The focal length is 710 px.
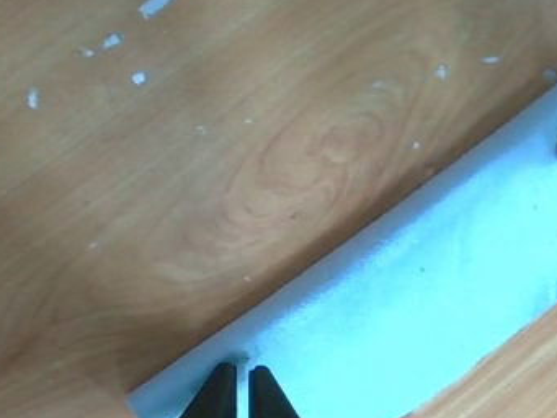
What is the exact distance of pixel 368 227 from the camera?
16.3 cm

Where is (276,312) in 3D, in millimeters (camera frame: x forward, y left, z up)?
(156, 1, -23)

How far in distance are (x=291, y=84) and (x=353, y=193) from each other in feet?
0.103

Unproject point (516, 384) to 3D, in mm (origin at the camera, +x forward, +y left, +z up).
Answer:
(225, -76, -57)

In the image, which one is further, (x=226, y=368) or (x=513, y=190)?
(x=513, y=190)

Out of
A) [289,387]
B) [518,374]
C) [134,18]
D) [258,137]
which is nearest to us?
[134,18]

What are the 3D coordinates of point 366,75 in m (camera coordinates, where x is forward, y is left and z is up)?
(0.146, -0.017, 0.026)

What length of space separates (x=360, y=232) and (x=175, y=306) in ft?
0.152

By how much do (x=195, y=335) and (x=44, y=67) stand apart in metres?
0.065

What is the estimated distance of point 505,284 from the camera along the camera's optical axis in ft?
0.641

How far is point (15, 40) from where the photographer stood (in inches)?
4.27

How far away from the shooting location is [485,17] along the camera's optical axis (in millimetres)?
157

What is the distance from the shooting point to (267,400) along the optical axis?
11.5 centimetres

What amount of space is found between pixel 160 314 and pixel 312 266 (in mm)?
37

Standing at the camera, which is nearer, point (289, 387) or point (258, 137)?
point (258, 137)

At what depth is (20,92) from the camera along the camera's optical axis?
11.2cm

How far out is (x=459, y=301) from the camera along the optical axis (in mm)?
187

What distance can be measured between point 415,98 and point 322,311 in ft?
0.167

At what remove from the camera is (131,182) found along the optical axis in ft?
0.420

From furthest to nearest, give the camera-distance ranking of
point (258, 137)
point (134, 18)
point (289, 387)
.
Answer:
point (289, 387) → point (258, 137) → point (134, 18)

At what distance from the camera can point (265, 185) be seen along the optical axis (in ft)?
0.471

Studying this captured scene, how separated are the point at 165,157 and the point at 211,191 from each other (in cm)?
1.2
